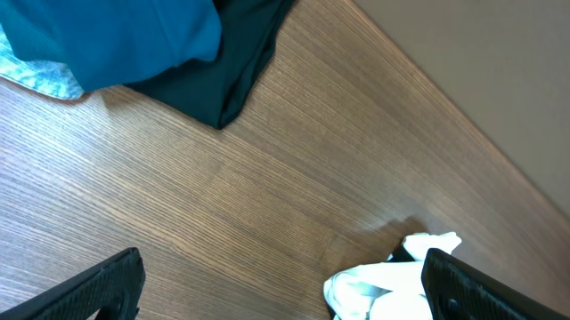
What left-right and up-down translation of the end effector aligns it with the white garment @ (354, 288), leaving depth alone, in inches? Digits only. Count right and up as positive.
[+3.3, -8.5]
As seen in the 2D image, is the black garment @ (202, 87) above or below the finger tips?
above
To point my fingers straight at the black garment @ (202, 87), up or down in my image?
up
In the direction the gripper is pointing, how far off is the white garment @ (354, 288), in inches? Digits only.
6.7
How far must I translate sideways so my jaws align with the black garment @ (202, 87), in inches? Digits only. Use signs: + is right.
-3.0
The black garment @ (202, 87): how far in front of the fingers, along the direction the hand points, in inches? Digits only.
7.7
